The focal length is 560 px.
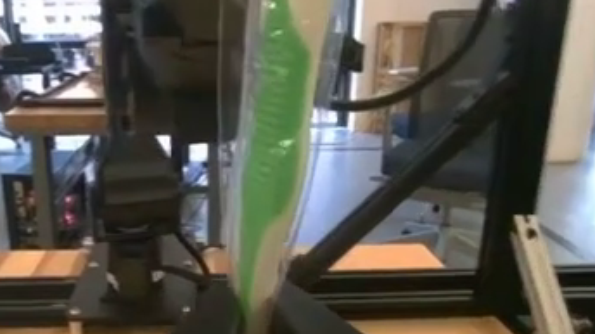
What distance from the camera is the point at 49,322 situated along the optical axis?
507 millimetres

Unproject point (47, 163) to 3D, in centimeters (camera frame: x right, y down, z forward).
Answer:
(-84.0, -1.5, 178.0)

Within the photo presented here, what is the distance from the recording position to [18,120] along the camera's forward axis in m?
1.65

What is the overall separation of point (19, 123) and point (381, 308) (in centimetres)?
146.4

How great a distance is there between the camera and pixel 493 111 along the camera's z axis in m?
0.54

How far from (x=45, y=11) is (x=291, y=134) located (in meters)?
4.14

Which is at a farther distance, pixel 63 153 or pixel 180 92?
pixel 63 153

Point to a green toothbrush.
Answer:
(286, 73)

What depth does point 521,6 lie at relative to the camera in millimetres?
525

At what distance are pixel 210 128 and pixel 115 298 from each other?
0.34 m

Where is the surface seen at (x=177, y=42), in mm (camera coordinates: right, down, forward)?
(-41, -42, 187)

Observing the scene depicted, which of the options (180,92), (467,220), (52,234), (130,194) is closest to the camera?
(180,92)

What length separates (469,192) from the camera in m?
2.40

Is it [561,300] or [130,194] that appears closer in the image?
[130,194]

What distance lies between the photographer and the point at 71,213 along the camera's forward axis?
211.5cm

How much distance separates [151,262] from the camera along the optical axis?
1.729ft

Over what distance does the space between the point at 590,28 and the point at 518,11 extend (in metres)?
4.13

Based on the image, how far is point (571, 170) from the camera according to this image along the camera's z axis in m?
4.15
